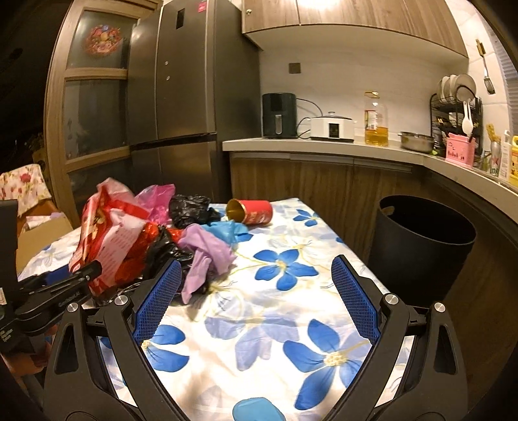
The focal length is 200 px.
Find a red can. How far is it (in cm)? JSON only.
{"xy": [252, 212], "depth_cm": 38.5}
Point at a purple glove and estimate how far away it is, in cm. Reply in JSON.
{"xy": [207, 253], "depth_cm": 23.8}
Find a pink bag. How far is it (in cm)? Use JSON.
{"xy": [155, 201], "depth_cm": 38.9}
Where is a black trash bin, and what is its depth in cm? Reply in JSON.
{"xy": [421, 246], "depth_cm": 19.9}
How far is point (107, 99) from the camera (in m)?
0.921
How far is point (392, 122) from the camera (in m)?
1.044
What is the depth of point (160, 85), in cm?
84.4
